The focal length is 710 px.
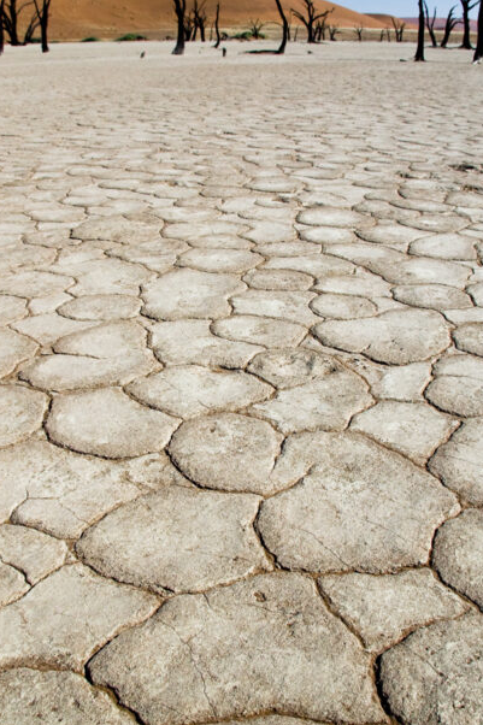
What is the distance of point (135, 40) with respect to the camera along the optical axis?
35.3m

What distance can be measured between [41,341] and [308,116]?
6507 millimetres

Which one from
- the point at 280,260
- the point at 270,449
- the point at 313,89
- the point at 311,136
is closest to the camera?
the point at 270,449

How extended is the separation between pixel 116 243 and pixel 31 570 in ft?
7.19

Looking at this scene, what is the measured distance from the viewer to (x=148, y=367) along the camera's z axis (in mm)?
2223

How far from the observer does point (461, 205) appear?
4.09 meters

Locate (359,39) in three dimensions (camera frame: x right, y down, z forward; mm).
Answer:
(6494, -17794, 38804)

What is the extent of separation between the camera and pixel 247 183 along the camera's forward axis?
463cm

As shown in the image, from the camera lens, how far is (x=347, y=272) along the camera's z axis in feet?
9.86

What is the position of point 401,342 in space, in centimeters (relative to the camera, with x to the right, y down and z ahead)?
(53, -7, 238)

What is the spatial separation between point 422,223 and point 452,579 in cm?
264

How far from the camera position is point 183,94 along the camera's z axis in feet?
34.4

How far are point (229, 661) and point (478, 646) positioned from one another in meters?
0.44

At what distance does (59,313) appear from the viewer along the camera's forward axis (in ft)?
8.60

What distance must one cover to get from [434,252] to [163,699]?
2.55 metres

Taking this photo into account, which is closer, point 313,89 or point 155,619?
point 155,619

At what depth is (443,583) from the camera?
55.1 inches

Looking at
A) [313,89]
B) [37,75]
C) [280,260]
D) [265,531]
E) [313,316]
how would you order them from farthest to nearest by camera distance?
1. [37,75]
2. [313,89]
3. [280,260]
4. [313,316]
5. [265,531]

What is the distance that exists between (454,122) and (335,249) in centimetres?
516

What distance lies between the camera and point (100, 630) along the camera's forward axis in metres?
1.30

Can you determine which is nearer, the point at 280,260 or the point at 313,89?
the point at 280,260

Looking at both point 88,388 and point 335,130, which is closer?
point 88,388

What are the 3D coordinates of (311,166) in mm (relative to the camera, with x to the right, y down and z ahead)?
(512, -1434, 5193)
